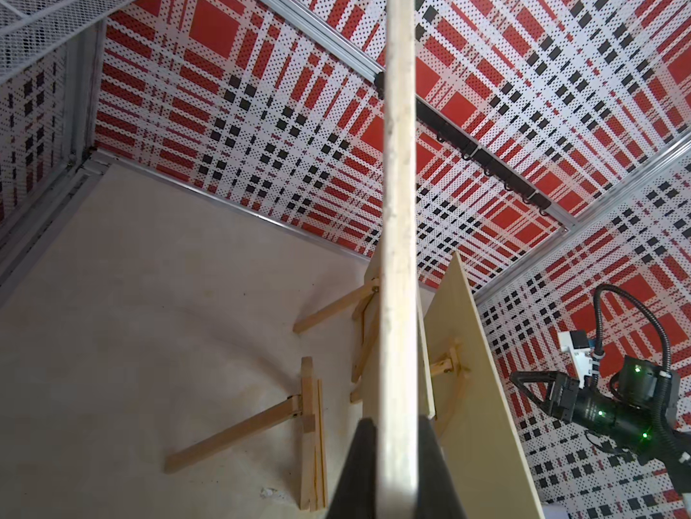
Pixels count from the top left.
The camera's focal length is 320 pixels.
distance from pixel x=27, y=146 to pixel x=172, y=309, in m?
0.341

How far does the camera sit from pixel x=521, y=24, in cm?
57.3

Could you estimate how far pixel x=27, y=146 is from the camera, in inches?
24.6

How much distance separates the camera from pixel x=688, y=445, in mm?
370

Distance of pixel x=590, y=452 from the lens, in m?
0.747

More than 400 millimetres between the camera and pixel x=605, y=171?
Yes.

